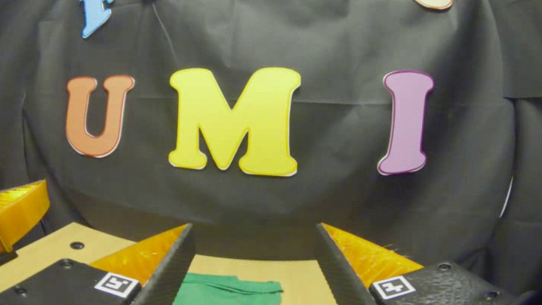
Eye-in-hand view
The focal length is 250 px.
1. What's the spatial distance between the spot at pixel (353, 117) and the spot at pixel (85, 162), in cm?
84.3 cm
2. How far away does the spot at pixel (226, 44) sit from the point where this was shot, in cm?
60.3 cm
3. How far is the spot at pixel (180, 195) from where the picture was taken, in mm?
640 mm
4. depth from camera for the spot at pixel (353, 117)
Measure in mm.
595 mm
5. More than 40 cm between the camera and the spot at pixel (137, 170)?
Yes
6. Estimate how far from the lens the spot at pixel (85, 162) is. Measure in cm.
63.1 cm
